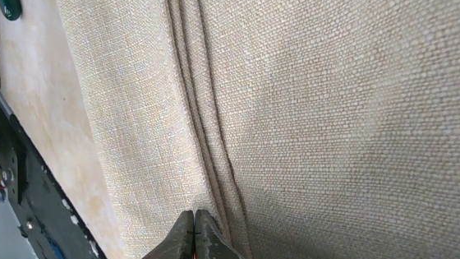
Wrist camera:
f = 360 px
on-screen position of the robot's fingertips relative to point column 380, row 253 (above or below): Above.
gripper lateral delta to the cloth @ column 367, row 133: 2 inches right.
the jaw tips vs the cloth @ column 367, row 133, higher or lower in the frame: Lower.
